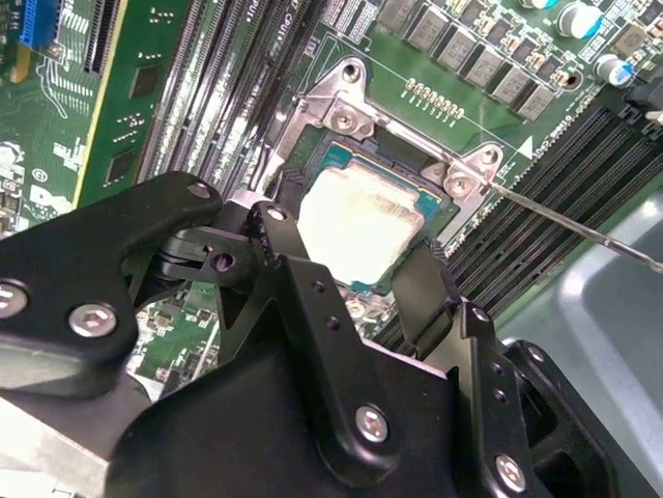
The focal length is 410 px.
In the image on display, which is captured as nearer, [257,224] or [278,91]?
[257,224]

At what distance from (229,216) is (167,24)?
0.174 feet

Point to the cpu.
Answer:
(364, 222)

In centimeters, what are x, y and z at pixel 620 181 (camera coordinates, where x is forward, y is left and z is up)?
(14.4, -10.3, 2.3)

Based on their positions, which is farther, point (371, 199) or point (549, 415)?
point (371, 199)

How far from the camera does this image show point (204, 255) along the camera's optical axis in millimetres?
103

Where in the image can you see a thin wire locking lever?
(581,229)

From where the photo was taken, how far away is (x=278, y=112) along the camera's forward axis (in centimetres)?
13.4

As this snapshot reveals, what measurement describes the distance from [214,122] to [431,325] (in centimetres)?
9.5

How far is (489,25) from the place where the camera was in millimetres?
118

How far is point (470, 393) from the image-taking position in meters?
0.08

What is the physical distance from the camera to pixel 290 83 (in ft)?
0.42

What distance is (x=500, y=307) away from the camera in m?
0.18

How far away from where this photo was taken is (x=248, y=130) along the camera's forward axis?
0.452 ft

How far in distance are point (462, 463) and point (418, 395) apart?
0.61 inches

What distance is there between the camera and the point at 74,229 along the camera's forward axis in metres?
0.07

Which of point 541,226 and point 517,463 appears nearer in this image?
point 517,463

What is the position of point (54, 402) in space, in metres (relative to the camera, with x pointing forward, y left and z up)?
(0.056, 0.038, -0.021)

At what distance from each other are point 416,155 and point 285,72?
52 millimetres
